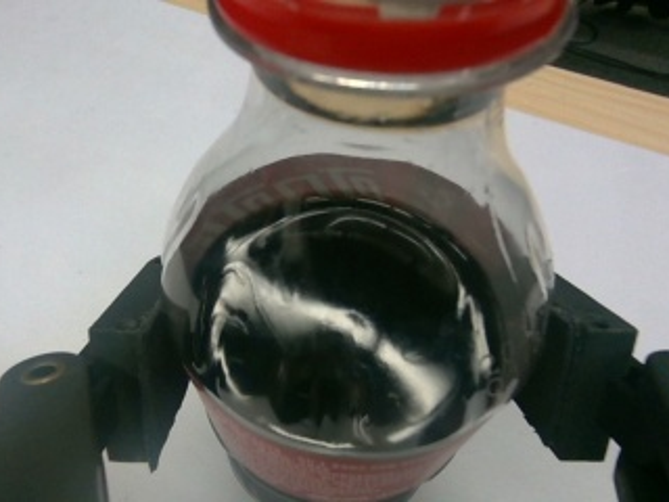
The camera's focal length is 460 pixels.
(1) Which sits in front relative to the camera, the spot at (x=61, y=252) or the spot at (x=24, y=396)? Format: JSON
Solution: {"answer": "spot at (x=24, y=396)"}
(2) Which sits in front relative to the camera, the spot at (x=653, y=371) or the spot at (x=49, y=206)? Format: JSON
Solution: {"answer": "spot at (x=653, y=371)"}
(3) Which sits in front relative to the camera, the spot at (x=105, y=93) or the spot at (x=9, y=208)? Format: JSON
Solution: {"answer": "spot at (x=9, y=208)"}
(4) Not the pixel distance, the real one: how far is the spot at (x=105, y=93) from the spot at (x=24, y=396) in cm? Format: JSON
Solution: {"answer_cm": 28.4}
